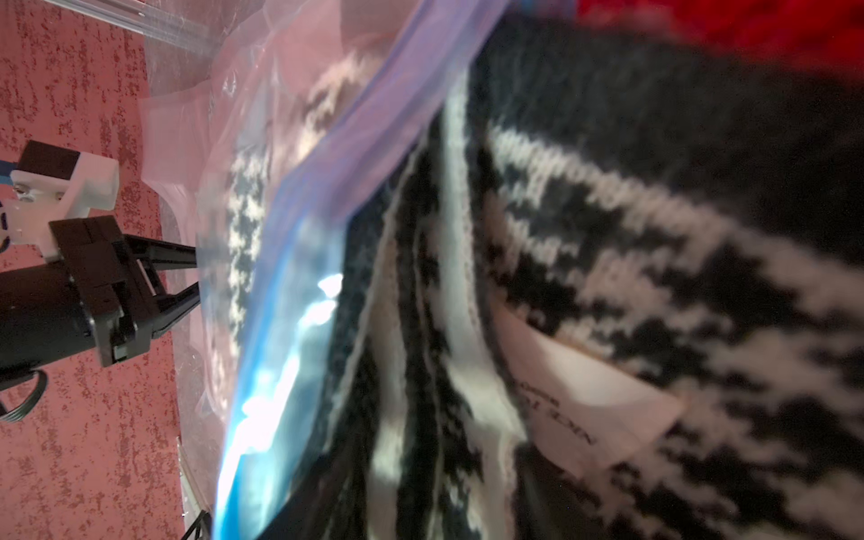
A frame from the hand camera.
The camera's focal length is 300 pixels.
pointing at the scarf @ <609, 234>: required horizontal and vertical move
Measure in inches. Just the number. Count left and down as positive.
-1.5, -2.5
